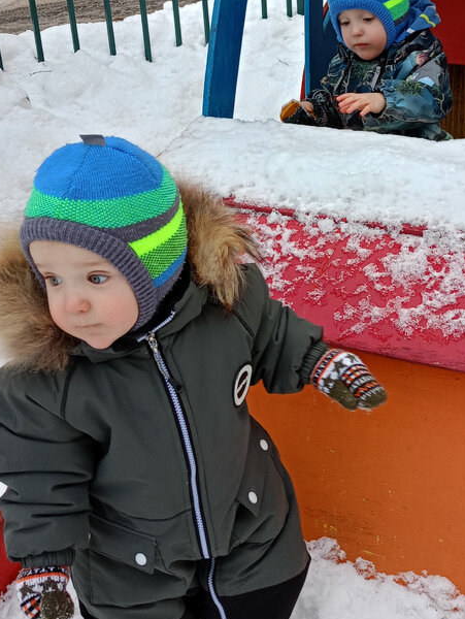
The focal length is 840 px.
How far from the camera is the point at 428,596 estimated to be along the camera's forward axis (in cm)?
172

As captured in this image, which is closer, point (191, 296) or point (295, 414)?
point (191, 296)

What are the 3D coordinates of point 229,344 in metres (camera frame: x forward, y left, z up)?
(1.39, 0.00, -0.05)

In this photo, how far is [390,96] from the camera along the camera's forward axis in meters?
2.30

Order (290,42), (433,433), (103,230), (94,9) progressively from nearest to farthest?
(103,230) → (433,433) → (290,42) → (94,9)

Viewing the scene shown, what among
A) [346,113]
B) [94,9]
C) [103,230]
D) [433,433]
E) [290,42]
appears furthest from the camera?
[94,9]

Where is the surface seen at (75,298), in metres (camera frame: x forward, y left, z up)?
(1.23, 0.22, 0.02)

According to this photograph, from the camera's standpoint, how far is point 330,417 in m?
1.71

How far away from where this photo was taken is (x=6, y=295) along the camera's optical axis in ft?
4.27

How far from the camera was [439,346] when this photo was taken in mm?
1477

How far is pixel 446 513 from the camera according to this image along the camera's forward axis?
5.41 feet

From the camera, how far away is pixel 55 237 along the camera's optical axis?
1.20 meters

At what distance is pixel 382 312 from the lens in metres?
1.57

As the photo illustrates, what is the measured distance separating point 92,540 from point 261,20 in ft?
13.4

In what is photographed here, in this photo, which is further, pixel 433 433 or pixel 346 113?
pixel 346 113

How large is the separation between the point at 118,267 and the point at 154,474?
35 cm

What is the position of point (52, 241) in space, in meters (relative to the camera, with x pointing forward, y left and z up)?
(1.21, 0.25, 0.10)

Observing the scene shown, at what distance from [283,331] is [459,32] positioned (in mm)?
1958

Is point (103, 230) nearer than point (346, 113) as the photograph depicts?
Yes

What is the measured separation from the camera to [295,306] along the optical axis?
1.63 metres

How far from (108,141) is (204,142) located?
0.75 meters

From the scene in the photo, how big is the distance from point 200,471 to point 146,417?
0.44 ft

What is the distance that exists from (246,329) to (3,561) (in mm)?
803
